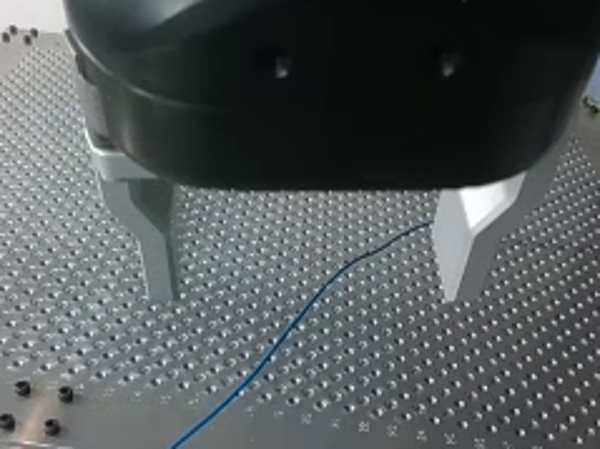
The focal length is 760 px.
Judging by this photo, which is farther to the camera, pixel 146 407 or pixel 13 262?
pixel 13 262

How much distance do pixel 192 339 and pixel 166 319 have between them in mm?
31

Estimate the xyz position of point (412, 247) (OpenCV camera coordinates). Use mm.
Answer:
(106, 22, 727)

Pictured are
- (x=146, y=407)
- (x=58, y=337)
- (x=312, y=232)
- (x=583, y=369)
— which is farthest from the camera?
(x=312, y=232)

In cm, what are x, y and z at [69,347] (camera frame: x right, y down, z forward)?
(-17.0, 9.1, 55.1)

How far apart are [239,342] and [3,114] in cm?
45.1

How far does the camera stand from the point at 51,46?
1.034 m

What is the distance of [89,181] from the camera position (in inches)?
29.66

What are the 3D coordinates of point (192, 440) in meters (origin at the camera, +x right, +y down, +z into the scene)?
(-0.071, 0.142, 0.495)

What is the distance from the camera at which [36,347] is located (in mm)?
548

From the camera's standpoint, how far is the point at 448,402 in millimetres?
557

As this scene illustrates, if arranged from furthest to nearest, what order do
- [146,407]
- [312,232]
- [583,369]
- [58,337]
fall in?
1. [312,232]
2. [583,369]
3. [58,337]
4. [146,407]

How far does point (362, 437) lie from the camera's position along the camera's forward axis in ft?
1.699

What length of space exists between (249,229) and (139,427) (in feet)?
0.859

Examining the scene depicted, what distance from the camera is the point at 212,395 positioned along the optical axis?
532 millimetres

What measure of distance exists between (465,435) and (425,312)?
0.439 feet

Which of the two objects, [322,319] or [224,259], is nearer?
[322,319]

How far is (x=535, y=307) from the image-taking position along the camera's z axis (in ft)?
2.190

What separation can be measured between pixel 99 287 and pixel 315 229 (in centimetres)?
21.8

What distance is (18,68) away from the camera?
3.145 ft

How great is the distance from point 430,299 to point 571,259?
168 millimetres

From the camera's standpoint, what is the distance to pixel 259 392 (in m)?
0.540
